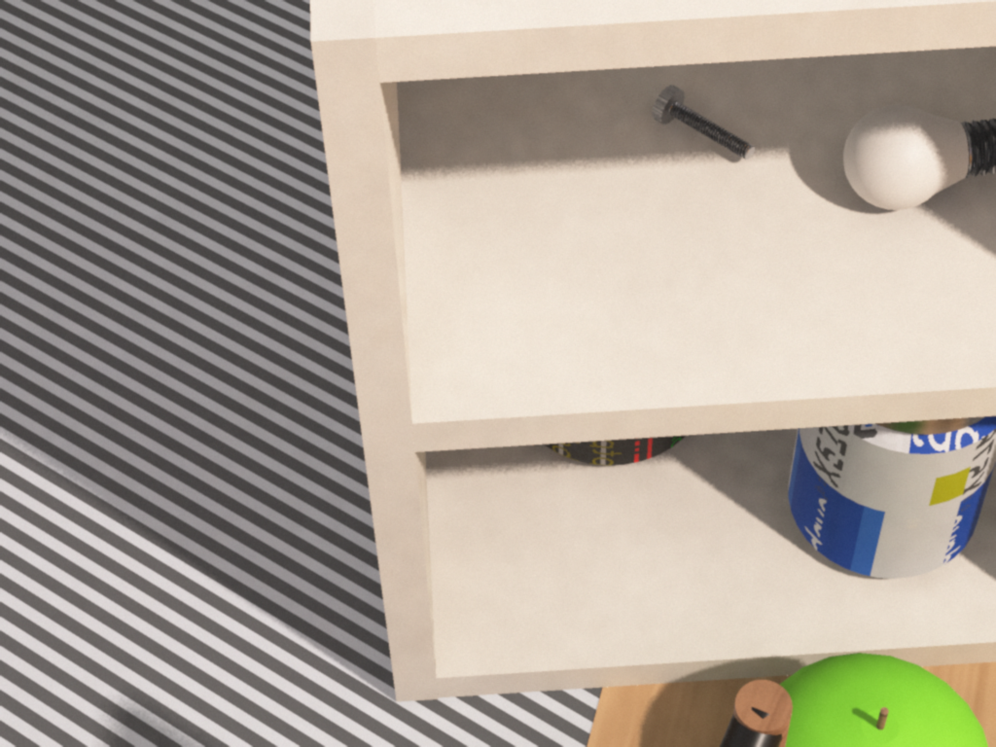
### So how far away from us is the bulb at (914,155) in this picture (centimeters)? Leave out the unit.
61.8

### So how far away from us is the bolt at (676,109) in this picture (centimeters)? Leave out the unit.
65.7

### So how far away from us is the spot at pixel (597,171) in this picture (centimeters)? Leave out the unit.
65.3

### So how far away from us is the spot at pixel (962,444) in this picture (centimeters)? Leave out the unit.
67.3

### So how far away from us is the spot at pixel (903,472) in this picture (centimeters)? Leave out the unit.
68.2

### So how far away from us is the spot at pixel (769,659) in this picture (centimeters)? Leave out the unit.
72.7

### How far back from the lens is the spot at pixel (968,740) (centimeters)? Leave out the unit.
65.2

